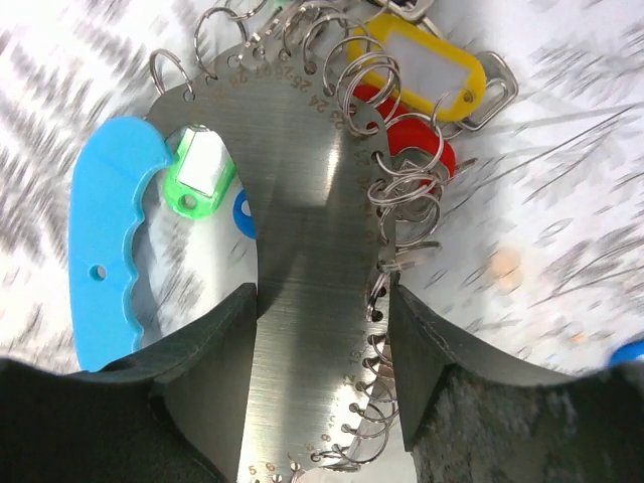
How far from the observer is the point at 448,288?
148 mm

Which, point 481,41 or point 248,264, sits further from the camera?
point 248,264

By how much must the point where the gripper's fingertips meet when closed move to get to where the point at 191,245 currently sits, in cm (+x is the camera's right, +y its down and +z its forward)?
(-5.4, -1.9, 1.0)

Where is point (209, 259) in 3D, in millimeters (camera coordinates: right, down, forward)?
(-47, 5, 160)

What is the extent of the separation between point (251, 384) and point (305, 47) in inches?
4.78

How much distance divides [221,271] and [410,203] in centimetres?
7.9

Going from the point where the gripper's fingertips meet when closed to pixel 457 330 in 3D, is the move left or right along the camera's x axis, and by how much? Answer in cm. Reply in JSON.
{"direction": "right", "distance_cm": 3.4}

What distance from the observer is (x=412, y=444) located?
0.11 meters

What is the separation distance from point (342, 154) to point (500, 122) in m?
0.06

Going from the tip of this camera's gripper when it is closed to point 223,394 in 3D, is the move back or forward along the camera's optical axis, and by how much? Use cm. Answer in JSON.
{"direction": "back", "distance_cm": 5.0}

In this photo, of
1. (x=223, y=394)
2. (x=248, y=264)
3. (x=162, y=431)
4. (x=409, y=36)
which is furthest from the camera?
(x=248, y=264)

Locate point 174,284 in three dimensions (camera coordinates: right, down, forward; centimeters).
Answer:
(-6.3, 1.6, 16.4)

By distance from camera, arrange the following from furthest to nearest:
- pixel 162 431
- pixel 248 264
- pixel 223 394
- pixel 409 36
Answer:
pixel 248 264 > pixel 409 36 > pixel 223 394 > pixel 162 431

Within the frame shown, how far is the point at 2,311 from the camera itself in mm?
180

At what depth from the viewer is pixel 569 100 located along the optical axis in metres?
0.13

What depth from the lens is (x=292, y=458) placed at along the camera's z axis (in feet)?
0.52

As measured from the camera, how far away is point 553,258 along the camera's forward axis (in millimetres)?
141

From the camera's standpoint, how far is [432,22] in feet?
0.42

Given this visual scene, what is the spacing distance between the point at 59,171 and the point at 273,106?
0.10 m

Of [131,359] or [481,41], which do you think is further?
[481,41]

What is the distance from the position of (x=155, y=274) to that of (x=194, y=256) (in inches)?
0.79

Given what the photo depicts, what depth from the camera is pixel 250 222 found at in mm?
144

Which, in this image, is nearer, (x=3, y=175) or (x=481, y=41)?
(x=481, y=41)

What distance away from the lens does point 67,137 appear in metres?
0.16

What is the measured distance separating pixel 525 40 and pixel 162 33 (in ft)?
0.42

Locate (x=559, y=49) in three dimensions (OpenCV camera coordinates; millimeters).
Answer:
(77, -64, 127)

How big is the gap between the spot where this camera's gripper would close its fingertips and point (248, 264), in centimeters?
3.3
